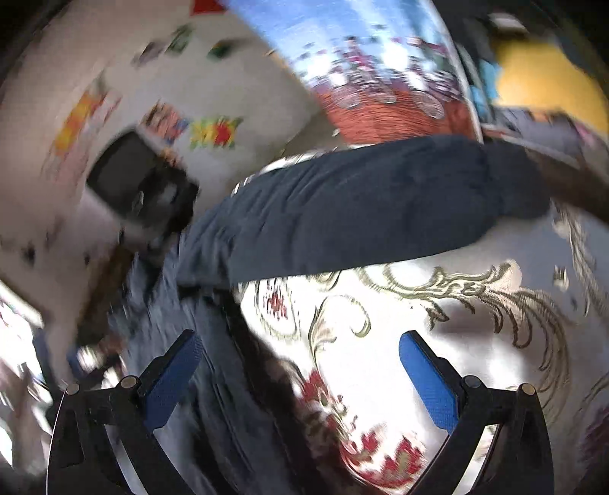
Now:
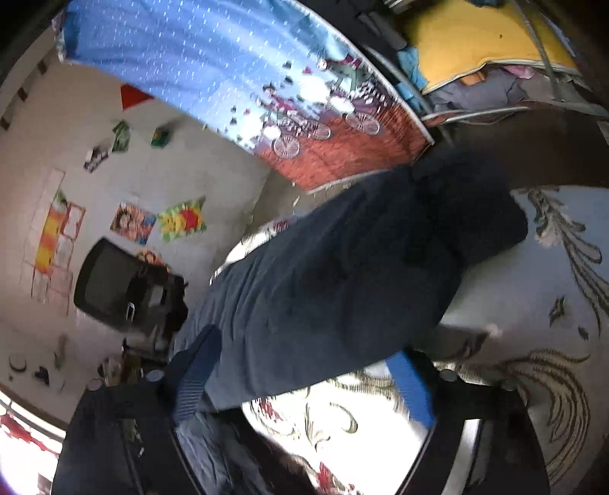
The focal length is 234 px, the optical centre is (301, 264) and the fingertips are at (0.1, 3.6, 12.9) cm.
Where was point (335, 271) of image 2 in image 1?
[406, 180]
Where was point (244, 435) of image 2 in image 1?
[235, 329]
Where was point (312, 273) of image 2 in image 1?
[386, 175]
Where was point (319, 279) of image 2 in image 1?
[392, 181]
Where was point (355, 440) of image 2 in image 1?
[363, 346]
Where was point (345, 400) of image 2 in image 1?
[366, 299]
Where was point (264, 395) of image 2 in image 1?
[296, 274]
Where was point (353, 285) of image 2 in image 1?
[421, 193]
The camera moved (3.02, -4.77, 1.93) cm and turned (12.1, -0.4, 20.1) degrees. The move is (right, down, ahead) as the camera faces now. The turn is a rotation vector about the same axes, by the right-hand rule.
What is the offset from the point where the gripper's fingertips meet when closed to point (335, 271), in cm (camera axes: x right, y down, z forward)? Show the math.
Same point in image 1: (406, 180)
Lens distortion: too large to triangulate
Estimated depth ~ 12.4 cm
Right of the camera = (x - centre x) * depth / focal length = (335 - 301) * 12.4 / 234 = 1.8 cm
Down from the camera = (y - centre y) * depth / focal length = (271 - 264) * 12.4 / 234 = 0.4 cm
From the fingertips = (right, down, depth) - fingertips = (1.8, 0.4, 12.4) - (0.1, 3.6, 12.9) = (1.7, -3.2, -0.5) cm
Would the fingertips close on that exact spot? no
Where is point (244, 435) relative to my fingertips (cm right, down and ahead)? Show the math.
Same point in image 1: (235, 329)
Lens distortion: too large to triangulate
Estimated depth ~ 20.8 cm
Right of the camera ~ -6.6 cm
Down from the camera ~ 19.5 cm
From the fingertips = (right, down, depth) - fingertips = (-6.6, 19.5, 20.8) - (0.1, 3.6, 12.9) = (-6.7, 15.9, 7.9) cm
Would the fingertips close on that exact spot? no
